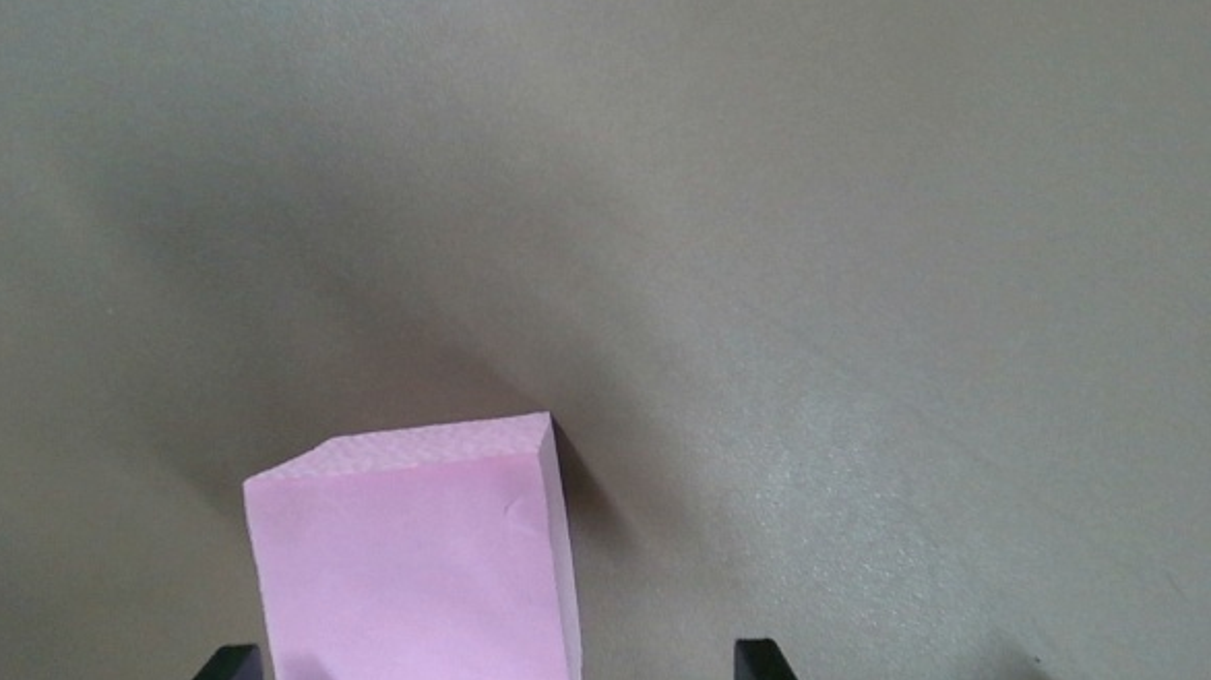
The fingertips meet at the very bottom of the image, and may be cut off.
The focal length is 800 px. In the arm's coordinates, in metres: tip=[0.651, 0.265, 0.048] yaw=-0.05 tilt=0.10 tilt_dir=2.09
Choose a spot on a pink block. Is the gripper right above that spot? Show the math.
Pink block: pixel (414, 563)
Spot straight below the gripper: (502, 652)
Gap right in the picture ≈ -0.016 m
Gap up in the picture ≈ 0.022 m
Picture right, in the arm's axes = (cos(yaw), sin(yaw)) = (cos(-0.05), sin(-0.05)) = (0.999, -0.050)
Picture up, in the arm's axes = (-sin(yaw), cos(yaw)) = (0.050, 0.999)
Move = gap right × picture right + gap up × picture up = -0.016 × (0.999, -0.050) + 0.022 × (0.050, 0.999) = (-0.015, 0.023) m
Goal = tip + move = (0.651, 0.265) + (-0.015, 0.023) = (0.636, 0.288) m
Length of the move = √((-0.015)² + 0.023²) = 0.027 m
Lined up (within 0.02 m)? 0.027 ≥ 0.02, so no
